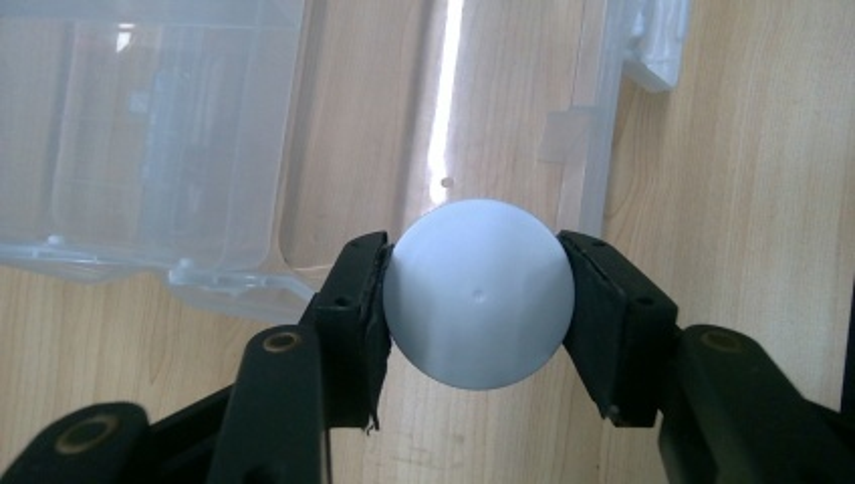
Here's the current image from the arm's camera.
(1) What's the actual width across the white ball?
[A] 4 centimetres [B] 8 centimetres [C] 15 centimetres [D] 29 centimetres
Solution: [A] 4 centimetres
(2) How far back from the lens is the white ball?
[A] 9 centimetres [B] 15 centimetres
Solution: [A] 9 centimetres
